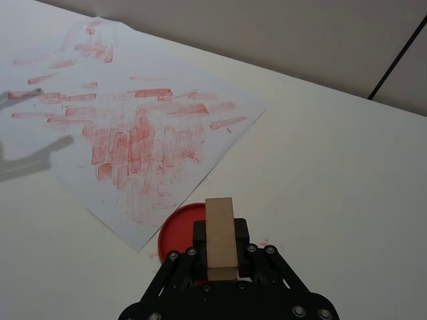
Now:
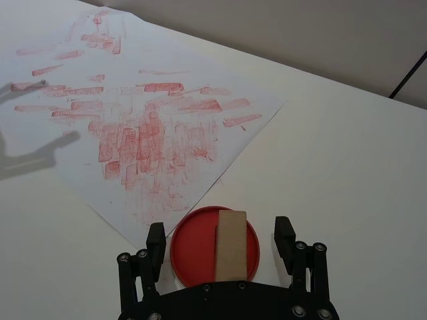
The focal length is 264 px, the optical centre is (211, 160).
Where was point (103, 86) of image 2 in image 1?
[95, 93]
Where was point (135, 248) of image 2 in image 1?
[128, 244]
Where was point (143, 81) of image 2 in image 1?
[134, 87]
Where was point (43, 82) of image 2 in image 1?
[39, 90]
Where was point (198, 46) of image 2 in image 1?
[186, 53]
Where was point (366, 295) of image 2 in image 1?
[341, 281]
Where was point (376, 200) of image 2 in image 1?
[353, 195]
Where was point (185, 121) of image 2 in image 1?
[173, 125]
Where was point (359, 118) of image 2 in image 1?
[338, 118]
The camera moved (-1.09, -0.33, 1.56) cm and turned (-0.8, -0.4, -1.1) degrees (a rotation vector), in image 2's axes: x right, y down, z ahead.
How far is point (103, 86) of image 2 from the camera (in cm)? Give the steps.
Match in image 1: (95, 93)
Lens distortion: small
With the camera's turn undone = (95, 93) rotated by (0.8, 0.4, 1.1) degrees = (98, 87)
Parallax in x = 98 − 103 = -5 px, too small to triangulate
Estimated depth ≈ 28.5 cm
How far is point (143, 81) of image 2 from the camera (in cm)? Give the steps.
Match in image 1: (134, 87)
Lens distortion: small
With the camera's turn undone = (134, 87) rotated by (0.8, 0.4, 1.1) degrees = (137, 82)
Parallax in x = 137 − 143 = -6 px, too small to triangulate
Estimated depth ≈ 29.3 cm
